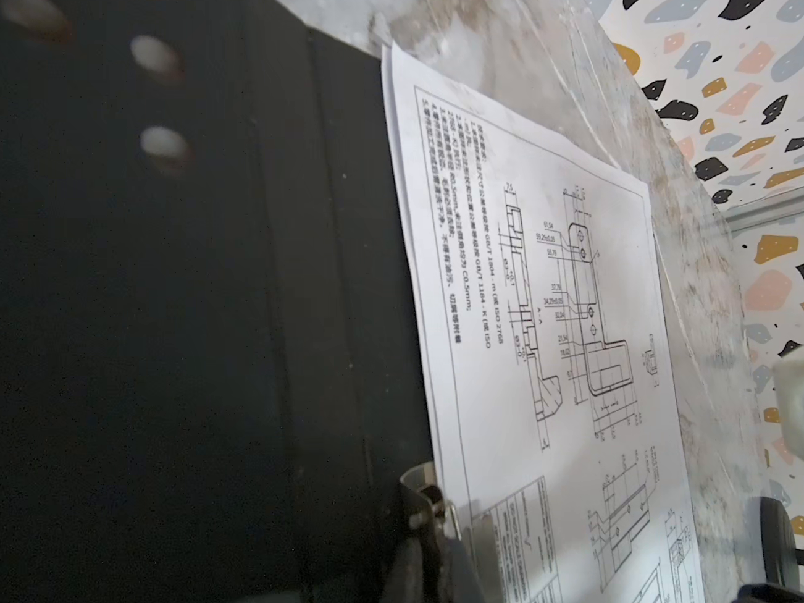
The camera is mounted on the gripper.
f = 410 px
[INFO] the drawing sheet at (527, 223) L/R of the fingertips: Right.
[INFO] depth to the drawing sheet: 158 mm.
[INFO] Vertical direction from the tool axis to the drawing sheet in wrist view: Up.
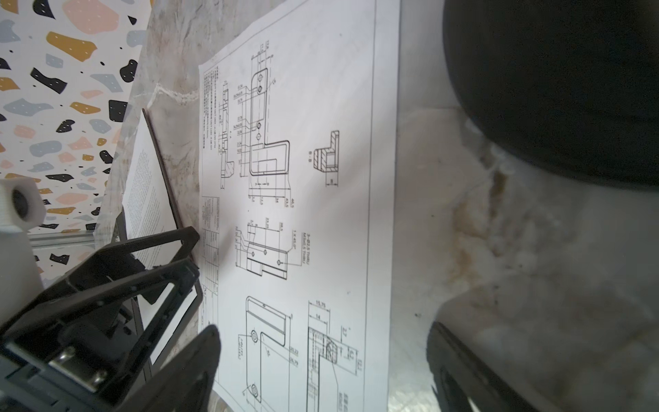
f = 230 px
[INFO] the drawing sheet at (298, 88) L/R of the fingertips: Left.
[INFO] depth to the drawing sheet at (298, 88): 144 mm.
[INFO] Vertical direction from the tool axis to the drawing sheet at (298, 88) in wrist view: Up.
